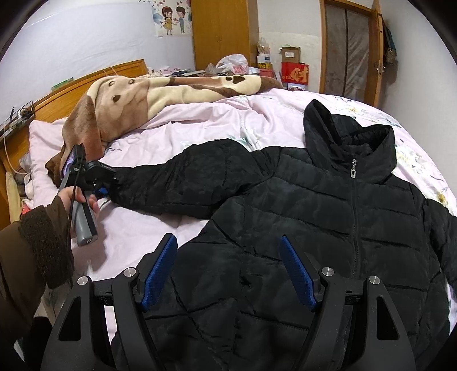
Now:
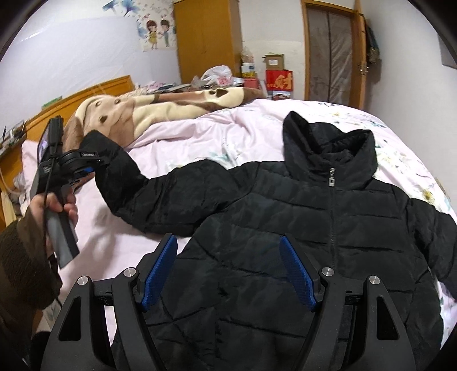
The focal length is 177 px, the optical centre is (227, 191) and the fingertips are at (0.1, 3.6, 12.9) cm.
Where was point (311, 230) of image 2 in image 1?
[334, 219]
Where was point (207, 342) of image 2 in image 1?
[225, 337]
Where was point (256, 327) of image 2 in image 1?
[281, 321]
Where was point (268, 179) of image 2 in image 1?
[290, 165]
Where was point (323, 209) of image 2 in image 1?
[345, 199]
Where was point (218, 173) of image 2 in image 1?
[240, 154]
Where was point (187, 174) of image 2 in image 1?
[206, 152]
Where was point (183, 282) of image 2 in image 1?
[199, 269]
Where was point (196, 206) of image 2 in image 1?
[217, 186]
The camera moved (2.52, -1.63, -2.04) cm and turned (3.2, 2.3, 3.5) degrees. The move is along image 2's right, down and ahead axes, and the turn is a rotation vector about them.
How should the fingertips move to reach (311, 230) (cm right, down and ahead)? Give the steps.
In image 1: (334, 219)
Lens distortion: too large to triangulate
Estimated depth ≈ 26.6 cm
Right of the camera ≈ 13.9 cm
Down from the camera ≈ 6.4 cm
Offset = (right, down, depth) - fingertips = (13.9, 6.4, 26.6) - (0.1, 3.6, 12.9) = (13.8, 2.8, 13.7) cm
If I closed now, would that point be between the fingertips? no
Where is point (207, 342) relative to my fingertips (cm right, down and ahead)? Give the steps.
In image 1: (225, 337)
Lens distortion: too large to triangulate
Estimated depth ≈ 14.9 cm
Right of the camera ≈ -2.4 cm
Down from the camera ≈ 17.5 cm
Offset = (right, down, depth) - fingertips = (-2.4, 17.5, 14.9) - (0.1, 3.6, 12.9) = (-2.5, 13.9, 2.0) cm
If I closed now, would that point be between the fingertips? no
